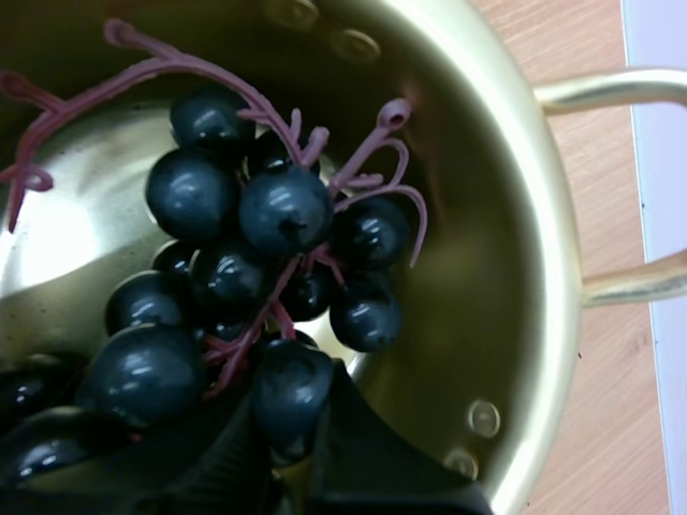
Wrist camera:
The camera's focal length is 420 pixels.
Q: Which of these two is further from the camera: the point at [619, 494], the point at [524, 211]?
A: point at [619, 494]
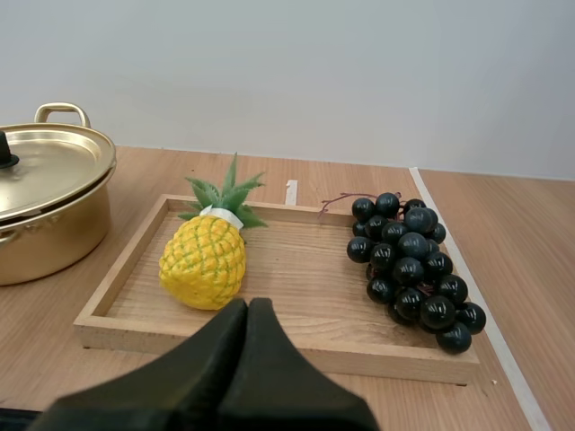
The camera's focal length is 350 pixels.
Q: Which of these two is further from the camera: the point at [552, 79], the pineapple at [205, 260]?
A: point at [552, 79]
